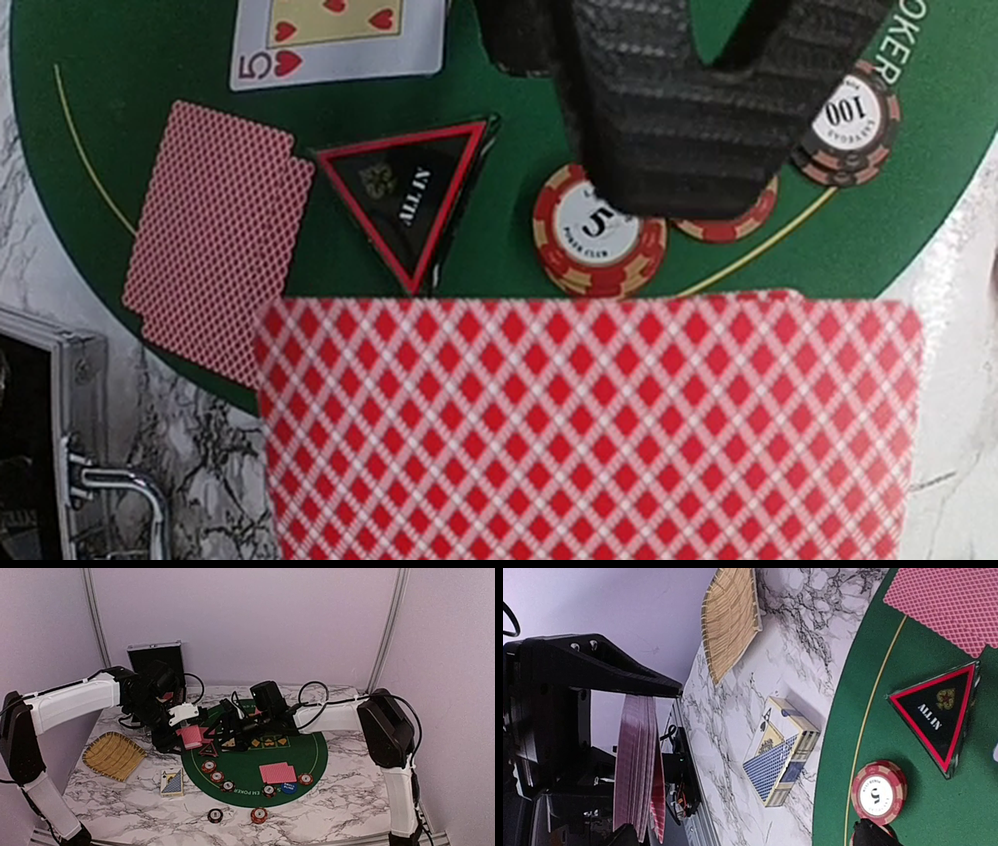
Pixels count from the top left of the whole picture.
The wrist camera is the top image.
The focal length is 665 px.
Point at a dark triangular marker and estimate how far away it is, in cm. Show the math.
Location: (404, 189)
Opposite edges: (401, 137), (428, 278)
Span in the image = sqrt((428 - 401)^2 + (278 - 137)^2) = 144 px
Real span: about 4.8 cm
Depth = focal length * real span / span in the image = 665 * 4.8 / 144 = 22.2 cm
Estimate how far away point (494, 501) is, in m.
0.057
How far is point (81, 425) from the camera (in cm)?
22.2
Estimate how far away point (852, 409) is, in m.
0.055
